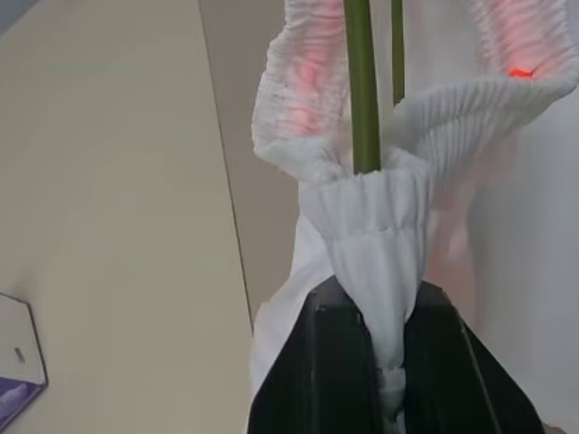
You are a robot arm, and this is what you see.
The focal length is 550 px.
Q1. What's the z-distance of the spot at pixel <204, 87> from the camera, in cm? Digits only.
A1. 44.5

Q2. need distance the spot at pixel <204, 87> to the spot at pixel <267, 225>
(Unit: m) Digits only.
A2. 0.160

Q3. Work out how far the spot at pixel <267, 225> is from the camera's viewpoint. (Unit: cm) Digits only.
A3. 34.0

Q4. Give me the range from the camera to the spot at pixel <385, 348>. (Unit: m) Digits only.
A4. 0.069

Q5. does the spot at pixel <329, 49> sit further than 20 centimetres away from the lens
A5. Nope.

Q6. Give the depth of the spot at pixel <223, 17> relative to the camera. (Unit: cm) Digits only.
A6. 47.5

